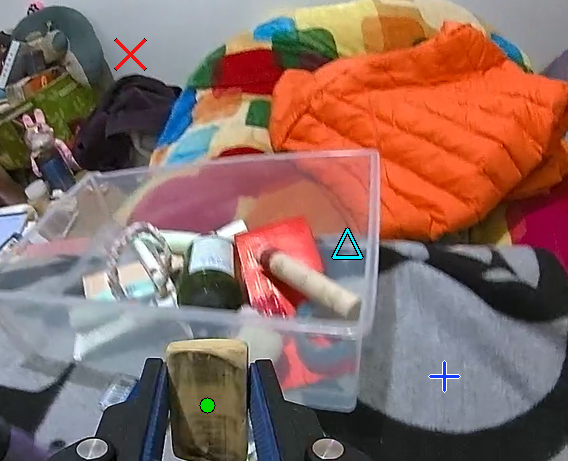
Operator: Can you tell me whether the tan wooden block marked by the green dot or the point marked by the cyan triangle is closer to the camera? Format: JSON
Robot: {"answer": "tan wooden block marked by the green dot"}
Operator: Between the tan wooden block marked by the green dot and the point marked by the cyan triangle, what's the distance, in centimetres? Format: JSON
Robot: {"answer_cm": 22.1}
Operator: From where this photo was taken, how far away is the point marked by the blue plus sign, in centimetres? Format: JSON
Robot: {"answer_cm": 20.9}
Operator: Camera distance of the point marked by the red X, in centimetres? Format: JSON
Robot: {"answer_cm": 171.5}
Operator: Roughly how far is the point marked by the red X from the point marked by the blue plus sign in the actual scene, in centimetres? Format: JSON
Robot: {"answer_cm": 194.7}
